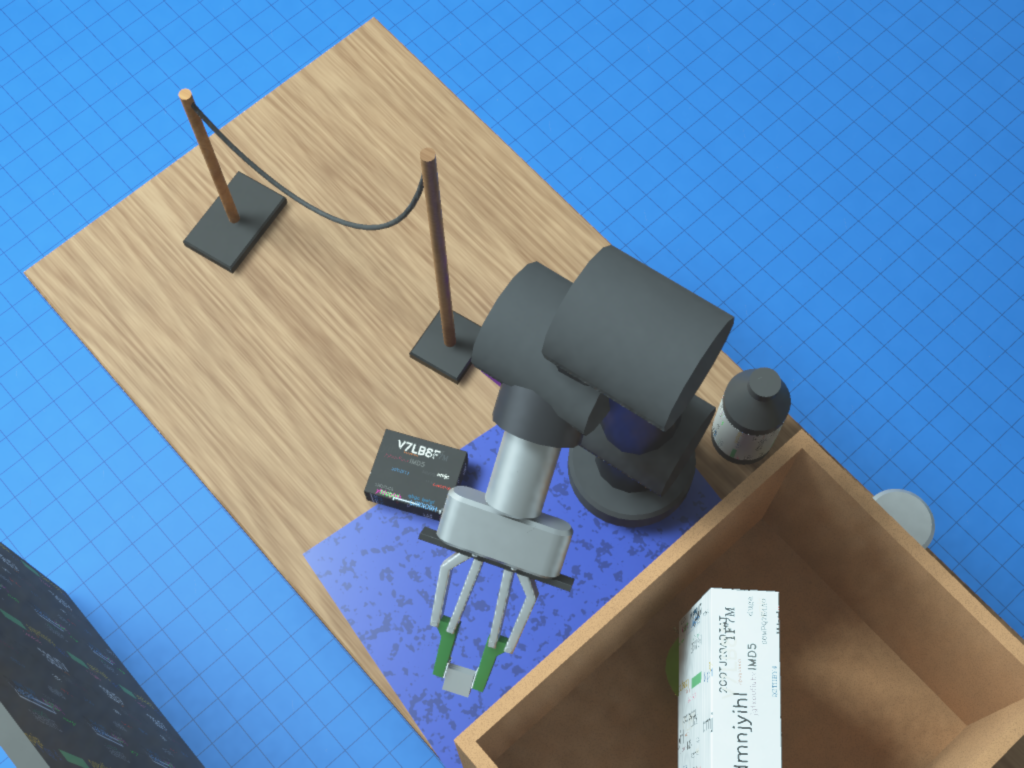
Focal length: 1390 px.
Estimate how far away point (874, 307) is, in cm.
242.1
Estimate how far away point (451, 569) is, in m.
1.165
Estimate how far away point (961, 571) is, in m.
2.247
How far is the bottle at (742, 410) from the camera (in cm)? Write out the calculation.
Actual size ≈ 6.2 cm
Endpoints: (721, 400), (779, 429)
Size in the image = √((779 - 721)² + (429 - 400)²) = 65 px
Depth = focal length · actual size / size in the image = 1390 · 6.2 / 65 = 132.6 cm
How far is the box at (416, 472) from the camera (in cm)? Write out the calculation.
Actual size ≈ 7.5 cm
Endpoints: (405, 511), (426, 440)
Size in the image = √((426 - 405)² + (511 - 440)²) = 74 px
Depth = focal length · actual size / size in the image = 1390 · 7.5 / 74 = 140.9 cm
